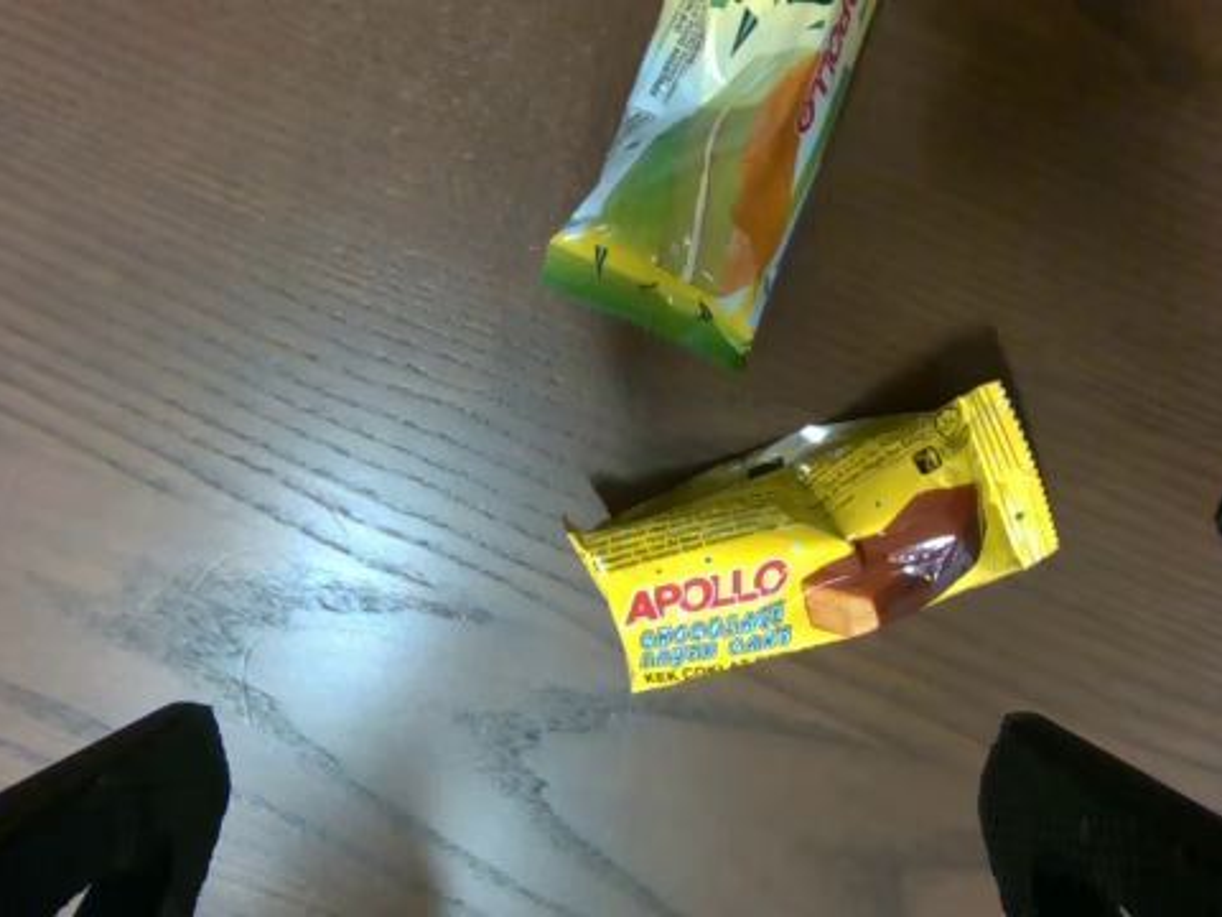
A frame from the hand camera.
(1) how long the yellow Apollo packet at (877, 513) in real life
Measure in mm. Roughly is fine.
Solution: about 105 millimetres
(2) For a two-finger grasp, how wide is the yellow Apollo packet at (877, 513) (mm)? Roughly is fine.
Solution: about 51 millimetres
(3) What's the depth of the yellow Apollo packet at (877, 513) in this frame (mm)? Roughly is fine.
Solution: about 191 millimetres
